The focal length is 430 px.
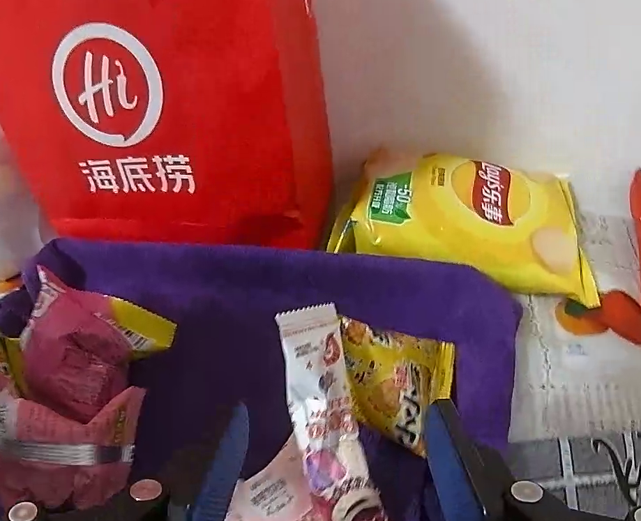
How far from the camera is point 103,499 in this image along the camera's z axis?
6.24 inches

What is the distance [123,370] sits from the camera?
22.6cm

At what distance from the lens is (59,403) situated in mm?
193

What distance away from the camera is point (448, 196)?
0.931 feet

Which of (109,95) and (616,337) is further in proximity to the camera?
(616,337)

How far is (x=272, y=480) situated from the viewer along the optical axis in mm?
178

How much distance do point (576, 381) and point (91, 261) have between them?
0.355 meters

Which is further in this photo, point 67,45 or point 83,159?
point 83,159

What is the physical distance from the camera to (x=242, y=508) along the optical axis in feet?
0.550

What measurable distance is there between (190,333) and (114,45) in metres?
0.183

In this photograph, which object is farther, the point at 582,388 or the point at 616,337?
the point at 616,337

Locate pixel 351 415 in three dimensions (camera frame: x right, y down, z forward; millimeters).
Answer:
(12, 63, 168)

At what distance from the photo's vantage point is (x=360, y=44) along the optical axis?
287 mm

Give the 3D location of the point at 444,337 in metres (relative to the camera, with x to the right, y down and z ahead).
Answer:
(0.072, 0.044, 0.239)

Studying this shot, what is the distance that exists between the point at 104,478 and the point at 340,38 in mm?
310

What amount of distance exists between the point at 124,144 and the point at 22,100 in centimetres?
9.0

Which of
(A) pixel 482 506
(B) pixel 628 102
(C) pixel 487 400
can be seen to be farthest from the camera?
(B) pixel 628 102

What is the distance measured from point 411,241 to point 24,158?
29.2cm

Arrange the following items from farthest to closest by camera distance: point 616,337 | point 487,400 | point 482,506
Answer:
point 616,337 → point 487,400 → point 482,506

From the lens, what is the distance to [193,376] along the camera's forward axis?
0.246 m

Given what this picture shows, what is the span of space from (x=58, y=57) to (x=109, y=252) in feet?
0.495

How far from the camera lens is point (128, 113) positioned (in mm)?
228

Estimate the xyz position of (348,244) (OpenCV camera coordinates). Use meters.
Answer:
(0.018, -0.010, 0.279)
